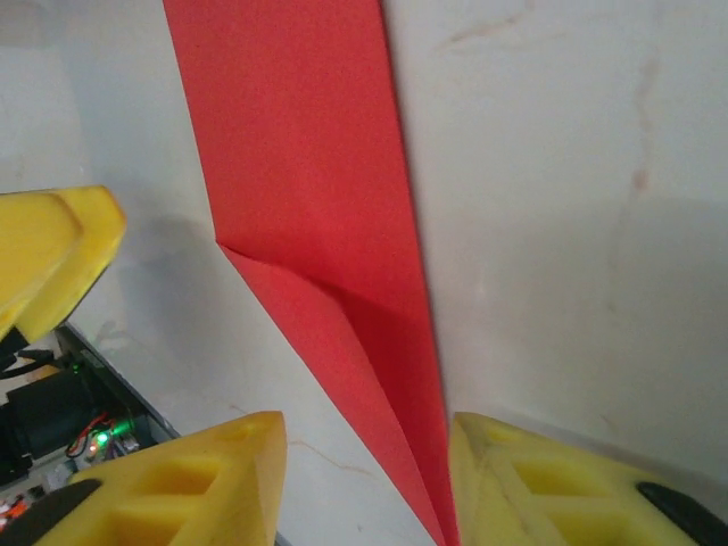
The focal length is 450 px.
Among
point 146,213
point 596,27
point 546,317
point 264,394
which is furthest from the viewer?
point 146,213

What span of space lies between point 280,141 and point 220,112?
33mm

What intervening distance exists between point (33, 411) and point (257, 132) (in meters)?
0.35

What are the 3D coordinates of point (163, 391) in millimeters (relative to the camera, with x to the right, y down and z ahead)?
(-131, 78, 294)

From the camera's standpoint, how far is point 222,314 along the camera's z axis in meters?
0.20

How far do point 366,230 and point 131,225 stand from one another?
0.18 meters

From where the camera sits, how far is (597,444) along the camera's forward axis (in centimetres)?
9.2

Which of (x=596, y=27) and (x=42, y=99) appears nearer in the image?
(x=596, y=27)

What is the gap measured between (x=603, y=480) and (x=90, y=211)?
0.534 feet

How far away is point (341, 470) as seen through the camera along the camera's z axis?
16.6cm

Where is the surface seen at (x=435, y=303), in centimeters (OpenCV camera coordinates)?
(1.8, 0.7, 11.1)

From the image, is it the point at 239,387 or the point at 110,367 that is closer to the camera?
the point at 239,387

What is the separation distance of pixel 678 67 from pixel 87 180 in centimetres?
30.3

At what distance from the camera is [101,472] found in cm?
6.7

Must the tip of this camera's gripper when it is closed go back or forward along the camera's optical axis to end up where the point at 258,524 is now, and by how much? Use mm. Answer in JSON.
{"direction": "back", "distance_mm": 20}

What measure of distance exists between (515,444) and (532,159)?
5.2cm

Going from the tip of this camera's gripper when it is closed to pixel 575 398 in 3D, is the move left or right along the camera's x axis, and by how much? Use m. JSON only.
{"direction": "right", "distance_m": 0.043}

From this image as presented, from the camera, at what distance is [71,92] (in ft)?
0.81

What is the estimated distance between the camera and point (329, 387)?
152 millimetres

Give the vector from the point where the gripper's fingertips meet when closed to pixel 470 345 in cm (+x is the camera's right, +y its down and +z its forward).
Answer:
(2.5, -1.6, 1.3)

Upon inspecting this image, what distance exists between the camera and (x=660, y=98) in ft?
0.22

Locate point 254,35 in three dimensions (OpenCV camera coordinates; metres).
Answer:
(-0.031, -0.068, 0.128)

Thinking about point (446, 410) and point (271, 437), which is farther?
point (446, 410)

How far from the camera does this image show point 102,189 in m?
0.15

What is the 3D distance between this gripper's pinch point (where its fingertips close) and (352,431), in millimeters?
63

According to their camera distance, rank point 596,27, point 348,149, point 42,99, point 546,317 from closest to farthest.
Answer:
point 596,27
point 546,317
point 348,149
point 42,99

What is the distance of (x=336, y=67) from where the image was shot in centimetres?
11.0
